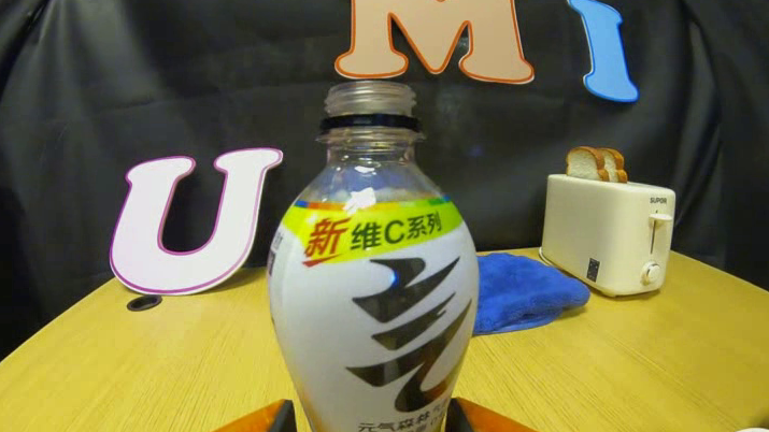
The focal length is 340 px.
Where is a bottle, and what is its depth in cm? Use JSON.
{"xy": [370, 254], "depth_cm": 7.8}
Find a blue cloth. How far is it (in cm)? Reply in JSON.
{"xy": [528, 291], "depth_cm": 36.1}
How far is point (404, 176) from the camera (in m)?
0.090
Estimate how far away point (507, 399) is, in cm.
23.4
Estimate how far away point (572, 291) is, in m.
0.343
